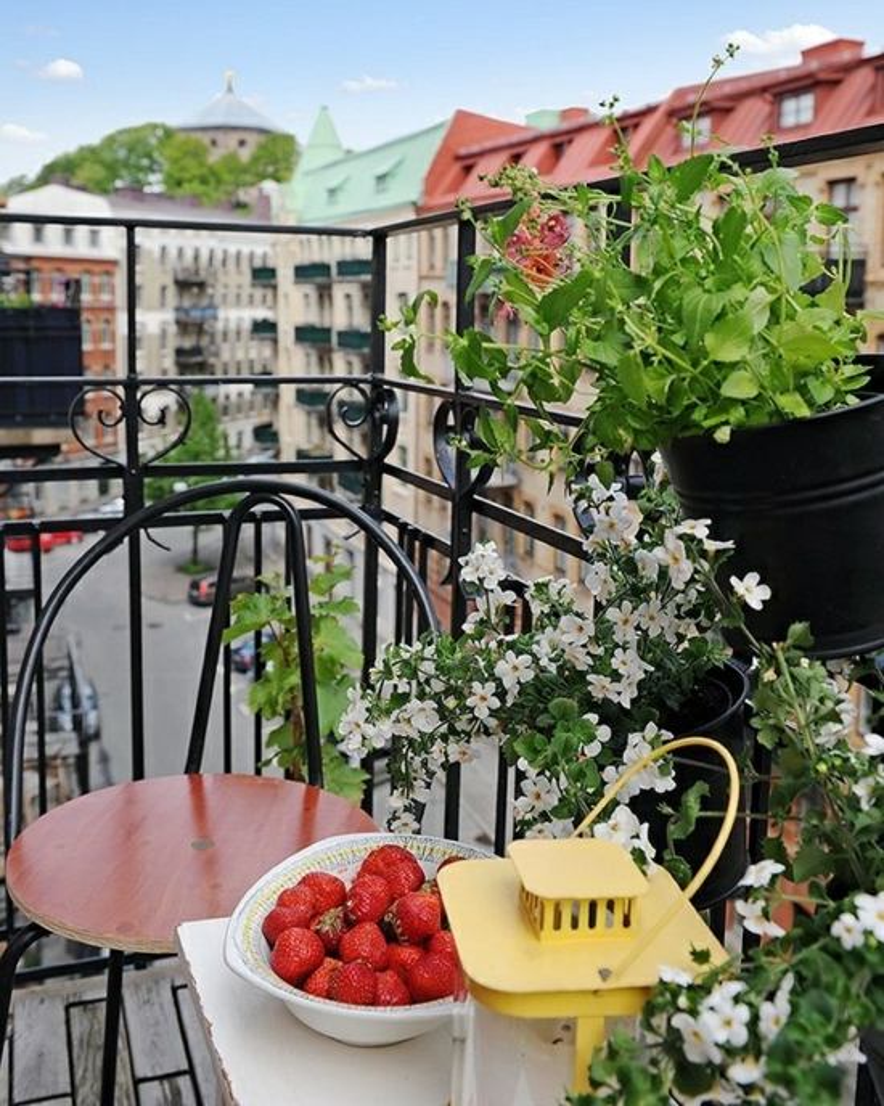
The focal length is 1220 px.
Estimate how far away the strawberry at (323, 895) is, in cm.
86.4
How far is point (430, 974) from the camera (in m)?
0.78
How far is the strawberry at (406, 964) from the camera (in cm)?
79.4
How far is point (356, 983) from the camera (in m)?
0.77
